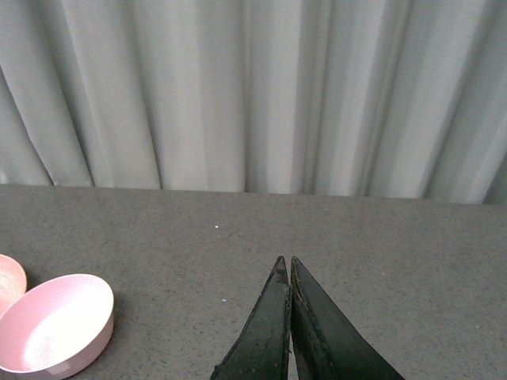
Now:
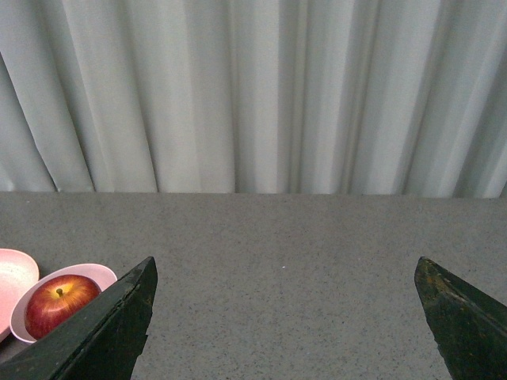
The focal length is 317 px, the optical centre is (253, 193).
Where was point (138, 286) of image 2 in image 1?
on the gripper
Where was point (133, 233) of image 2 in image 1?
[133, 235]
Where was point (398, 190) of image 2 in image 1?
[422, 193]
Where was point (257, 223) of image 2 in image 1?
[269, 228]
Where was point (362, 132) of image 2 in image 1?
[386, 129]
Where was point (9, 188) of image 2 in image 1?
[2, 180]
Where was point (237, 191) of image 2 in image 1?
[246, 190]
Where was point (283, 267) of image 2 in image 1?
hidden
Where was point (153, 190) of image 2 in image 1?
[156, 186]
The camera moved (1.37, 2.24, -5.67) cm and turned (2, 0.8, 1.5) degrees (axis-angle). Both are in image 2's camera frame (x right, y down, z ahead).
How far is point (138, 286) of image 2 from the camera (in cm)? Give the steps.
Match in image 1: it moves with the camera, so can't triangulate
Depth ≈ 8.3 cm
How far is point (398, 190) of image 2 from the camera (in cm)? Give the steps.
Match in image 1: (422, 193)
Lens distortion: small
Corrected for the turn = (422, 193) rotated by (-2, -0.8, -1.5) degrees = (417, 200)
Parallax in x = 417 − 398 = 19 px
Pixels from centre = 417 − 253 = 164 px
Depth = (focal length × move right − pixels from centre × move ahead) / parallax = (317 × 1.37 − 164 × (-5.67)) / 19 = (434.29 − (-929.88)) / 19 = 1364.17 / 19 = 71.8 cm
